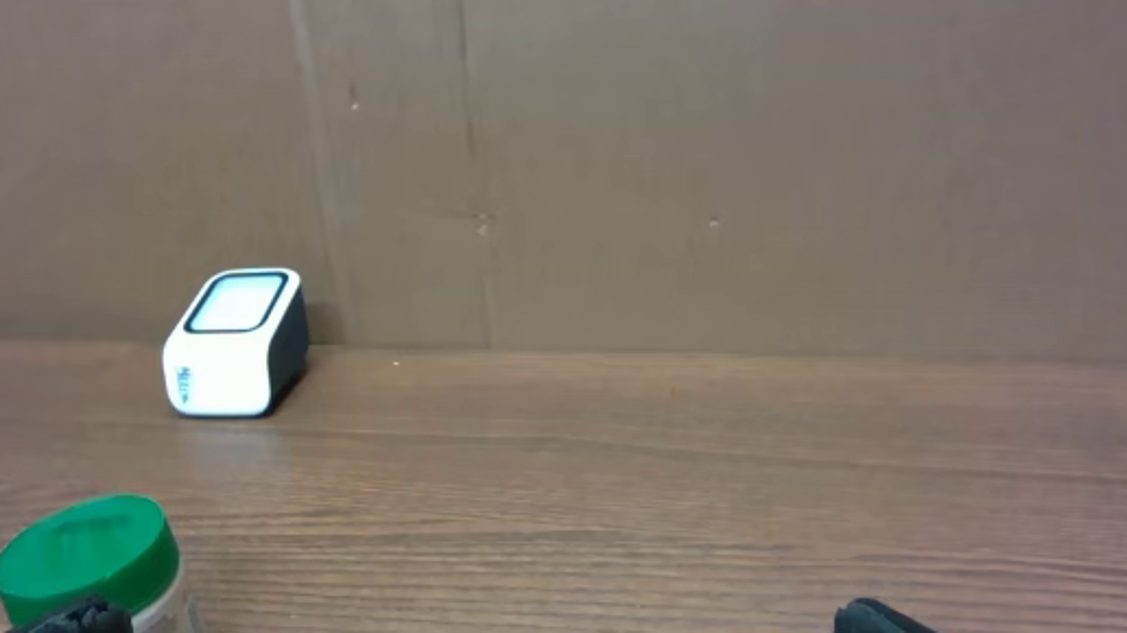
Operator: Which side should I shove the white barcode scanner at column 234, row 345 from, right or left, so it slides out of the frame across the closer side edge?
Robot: right
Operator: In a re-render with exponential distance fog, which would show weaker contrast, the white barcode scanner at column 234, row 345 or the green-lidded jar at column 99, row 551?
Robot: the white barcode scanner
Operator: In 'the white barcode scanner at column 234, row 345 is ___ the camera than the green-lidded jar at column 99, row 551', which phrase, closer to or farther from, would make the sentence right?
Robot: farther from
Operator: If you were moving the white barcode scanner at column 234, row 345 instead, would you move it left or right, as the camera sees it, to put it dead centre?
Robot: right
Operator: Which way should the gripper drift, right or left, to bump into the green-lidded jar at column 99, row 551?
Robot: left
